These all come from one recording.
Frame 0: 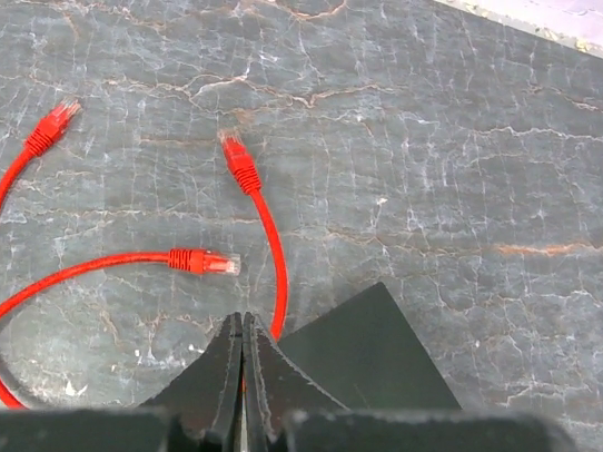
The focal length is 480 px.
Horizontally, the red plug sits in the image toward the left.
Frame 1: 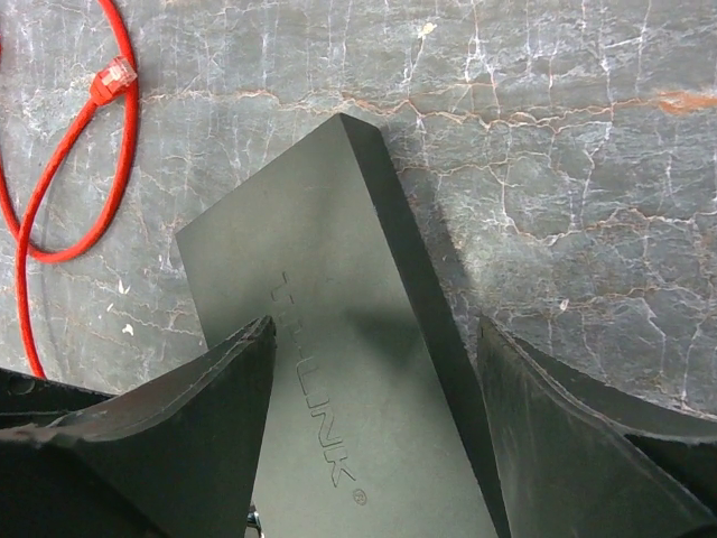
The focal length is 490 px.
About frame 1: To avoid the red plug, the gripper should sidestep right.
